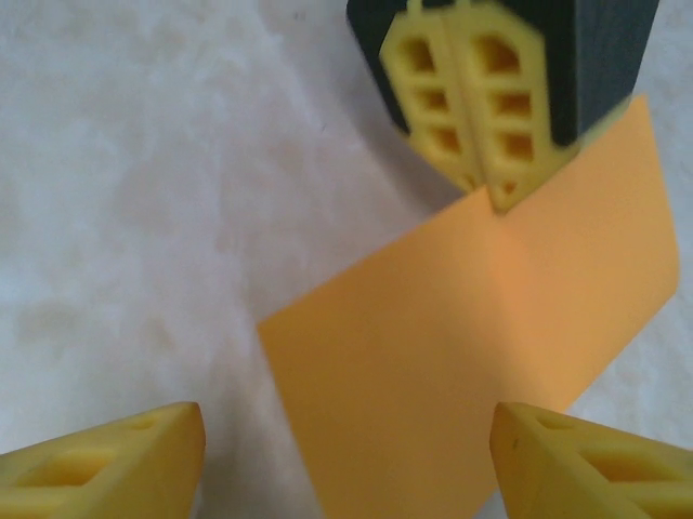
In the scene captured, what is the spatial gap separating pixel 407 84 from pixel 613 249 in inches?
4.45

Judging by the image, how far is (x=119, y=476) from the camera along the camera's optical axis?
62 mm

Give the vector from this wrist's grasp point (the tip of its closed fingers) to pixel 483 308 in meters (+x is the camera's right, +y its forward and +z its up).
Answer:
(0.037, 0.024, 0.023)

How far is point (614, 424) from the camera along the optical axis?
167 mm

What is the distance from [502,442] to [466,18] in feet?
0.280

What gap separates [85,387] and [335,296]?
0.255 ft

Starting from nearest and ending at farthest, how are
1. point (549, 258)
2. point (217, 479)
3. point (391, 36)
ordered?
point (391, 36), point (217, 479), point (549, 258)

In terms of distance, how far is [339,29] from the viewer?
194 mm

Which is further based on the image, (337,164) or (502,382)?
(337,164)

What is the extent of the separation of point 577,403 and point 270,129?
159 millimetres

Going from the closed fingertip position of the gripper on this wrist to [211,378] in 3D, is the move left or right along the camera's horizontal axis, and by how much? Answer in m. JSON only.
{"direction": "left", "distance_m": 0.040}

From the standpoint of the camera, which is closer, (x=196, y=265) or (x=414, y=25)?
(x=414, y=25)

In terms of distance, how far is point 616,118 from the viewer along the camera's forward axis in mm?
101

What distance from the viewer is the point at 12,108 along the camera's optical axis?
0.435 ft

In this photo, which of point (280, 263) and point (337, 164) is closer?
point (280, 263)

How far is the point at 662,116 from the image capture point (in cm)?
26.0

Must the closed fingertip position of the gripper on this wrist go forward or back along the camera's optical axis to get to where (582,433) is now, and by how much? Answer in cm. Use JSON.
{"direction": "back", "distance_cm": 1.9}

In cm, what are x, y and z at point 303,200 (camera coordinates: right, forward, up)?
(-1.6, 15.6, 2.3)

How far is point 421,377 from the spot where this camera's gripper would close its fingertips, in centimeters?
2.2

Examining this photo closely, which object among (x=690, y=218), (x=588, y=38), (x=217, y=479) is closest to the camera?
(x=588, y=38)

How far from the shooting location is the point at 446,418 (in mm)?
112

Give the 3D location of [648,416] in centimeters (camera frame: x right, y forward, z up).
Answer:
(12.4, 17.4, -6.3)

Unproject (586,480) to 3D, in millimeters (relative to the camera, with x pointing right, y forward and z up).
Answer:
(35, 61, -31)

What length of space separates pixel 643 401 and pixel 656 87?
0.688ft

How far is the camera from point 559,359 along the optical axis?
144mm

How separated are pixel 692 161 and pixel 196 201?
0.932ft

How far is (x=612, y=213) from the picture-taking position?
0.527 ft
